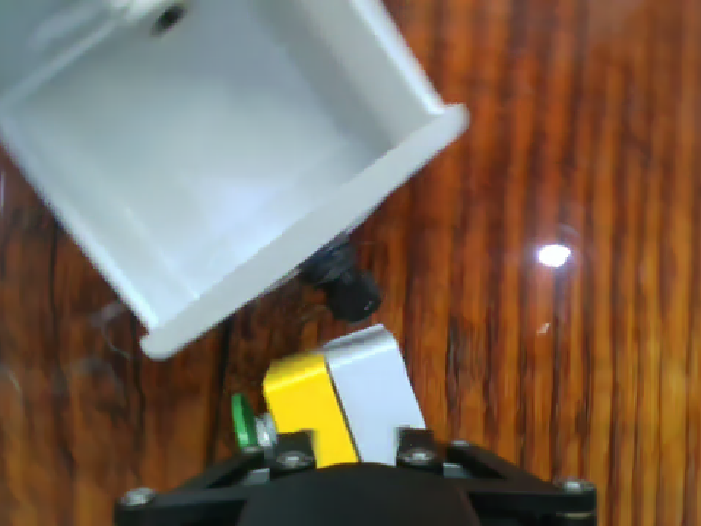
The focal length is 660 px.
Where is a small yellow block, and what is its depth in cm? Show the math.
Position in the image: (303, 403)
Opposite edges: (277, 425), (339, 404)
Apparent size = sqrt((339 - 277)^2 + (425 - 404)^2) = 65 px
True size ≈ 3.0 cm
Distance from the camera = focal length * true size / apparent size = 660 * 3.0 / 65 = 30.5 cm
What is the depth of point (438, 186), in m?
0.375
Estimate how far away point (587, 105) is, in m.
0.381
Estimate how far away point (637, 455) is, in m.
0.387
